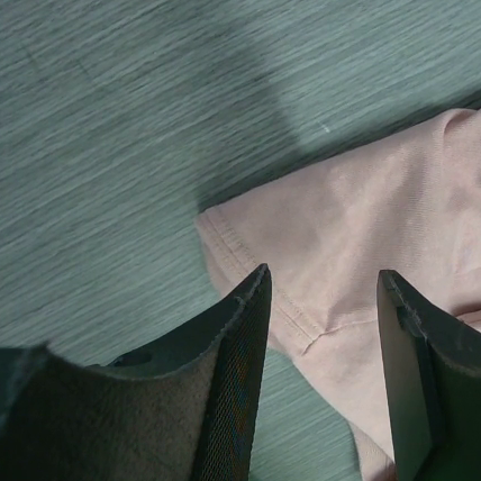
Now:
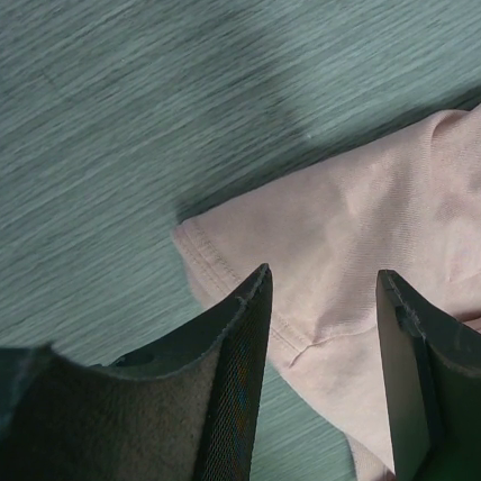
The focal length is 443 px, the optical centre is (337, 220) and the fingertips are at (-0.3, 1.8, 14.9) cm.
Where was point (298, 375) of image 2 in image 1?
[310, 364]
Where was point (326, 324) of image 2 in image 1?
[339, 312]
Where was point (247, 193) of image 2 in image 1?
[269, 184]
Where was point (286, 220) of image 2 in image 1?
[306, 210]
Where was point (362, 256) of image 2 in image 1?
[376, 245]
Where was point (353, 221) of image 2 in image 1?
[369, 212]
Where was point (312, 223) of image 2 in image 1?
[331, 212]
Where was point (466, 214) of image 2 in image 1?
[473, 207]
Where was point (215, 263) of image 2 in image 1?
[237, 249]
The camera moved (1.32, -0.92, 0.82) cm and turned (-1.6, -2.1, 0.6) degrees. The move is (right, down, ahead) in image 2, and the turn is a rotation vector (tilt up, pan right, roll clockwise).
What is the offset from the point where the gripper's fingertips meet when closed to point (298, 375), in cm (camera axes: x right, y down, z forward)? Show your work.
Same point in image 1: (310, 364)
Lens distortion: small
Without the rotation = (310, 364) rotated by (1.6, 2.1, -0.6) degrees = (328, 350)
Disparity in x = 328 - 298 = 30 px
Pixels from centre = 328 - 337 = -9 px
Depth = (focal length × move right - pixels from centre × move ahead) / disparity = (443 × 1.32 - (-9) × 0.82) / 30 = (584.76 - (-7.38)) / 30 = 592.14 / 30 = 19.7 cm
Right of the camera = (x - centre x) × depth / focal length = (298 - 337) × 19.7 / 443 = -1.7 cm
Down from the camera = (y - centre y) × depth / focal length = (375 - 220) × 19.7 / 443 = 6.9 cm
From the fingertips = (right, down, depth) - fingertips = (-1.7, 6.9, 19.7) - (-0.3, 1.8, 14.9) = (-1.4, 5.1, 4.8) cm
If I closed now, would that point be between the fingertips? no
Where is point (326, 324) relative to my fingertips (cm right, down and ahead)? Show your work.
Same point in image 1: (339, 312)
Lens distortion: small
Without the rotation = (339, 312) rotated by (1.6, 2.1, -0.6) degrees = (356, 299)
Disparity in x = 356 - 326 = 30 px
Pixels from centre = 356 - 337 = 19 px
Depth = (focal length × move right - pixels from centre × move ahead) / disparity = (443 × 1.32 - 19 × 0.82) / 30 = (584.76 - 15.58) / 30 = 569.18 / 30 = 19.0 cm
Right of the camera = (x - centre x) × depth / focal length = (326 - 337) × 19.0 / 443 = -0.5 cm
Down from the camera = (y - centre y) × depth / focal length = (324 - 220) × 19.0 / 443 = 4.5 cm
From the fingertips = (right, down, depth) - fingertips = (-0.5, 4.5, 19.0) - (-0.3, 1.8, 14.9) = (-0.2, 2.7, 4.1) cm
If I closed now, would that point be between the fingertips? no
